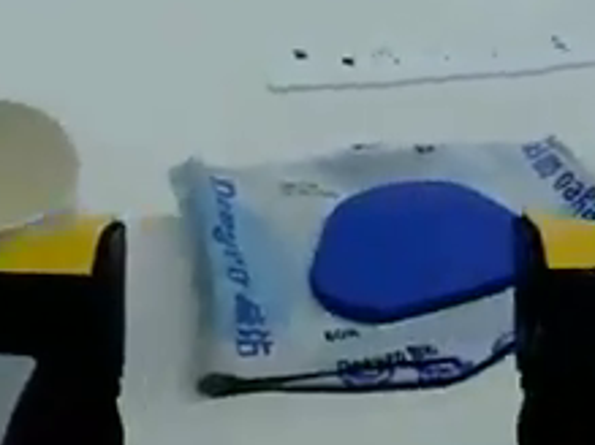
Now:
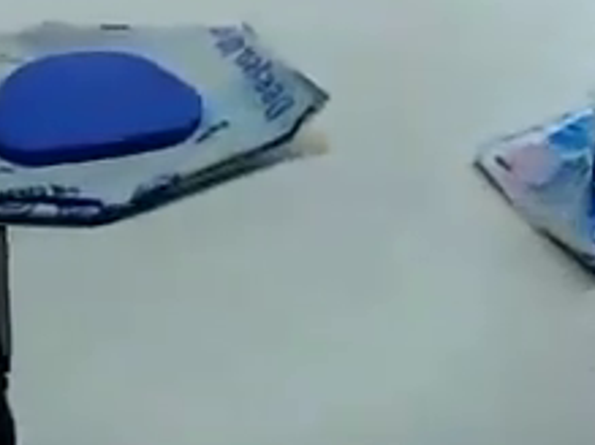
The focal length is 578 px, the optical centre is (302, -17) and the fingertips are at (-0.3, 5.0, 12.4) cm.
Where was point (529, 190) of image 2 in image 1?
out of view
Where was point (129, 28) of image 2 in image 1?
[437, 149]
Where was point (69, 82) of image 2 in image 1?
[399, 222]
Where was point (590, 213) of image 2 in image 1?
out of view
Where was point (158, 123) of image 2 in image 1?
[504, 265]
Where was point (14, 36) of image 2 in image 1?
[317, 162]
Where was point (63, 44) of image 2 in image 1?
[380, 174]
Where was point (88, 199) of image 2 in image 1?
[445, 358]
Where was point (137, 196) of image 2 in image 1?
[496, 350]
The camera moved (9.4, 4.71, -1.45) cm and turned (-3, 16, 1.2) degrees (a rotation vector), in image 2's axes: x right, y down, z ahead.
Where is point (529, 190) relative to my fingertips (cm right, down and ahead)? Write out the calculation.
Match in image 1: out of view, so can't triangulate
Estimated depth ≈ 27.2 cm
Right of the camera ≈ 11.8 cm
Down from the camera ≈ 10.8 cm
Offset = (right, down, depth) - fingertips = (11.8, 10.8, 27.2) - (-0.3, 5.0, 12.4) = (12.1, 5.8, 14.8) cm
If I closed now, would that point be between the fingertips? no
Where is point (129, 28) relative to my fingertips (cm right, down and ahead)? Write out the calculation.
Match in image 1: (437, 149)
Lens distortion: too large to triangulate
Estimated depth ≈ 32.6 cm
Right of the camera ≈ -10.1 cm
Down from the camera ≈ 2.6 cm
Offset = (right, down, depth) - fingertips = (-10.1, 2.6, 32.6) - (-0.3, 5.0, 12.4) = (-9.8, -2.4, 20.2) cm
If I closed now, would that point be between the fingertips? no
